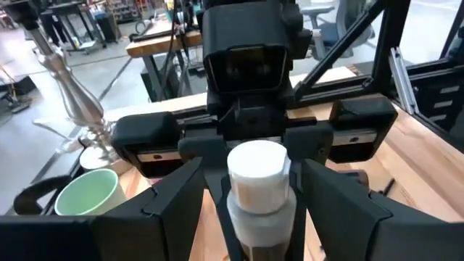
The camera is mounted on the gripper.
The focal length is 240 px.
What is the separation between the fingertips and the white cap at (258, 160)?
Around 0.5 in, I'd say.
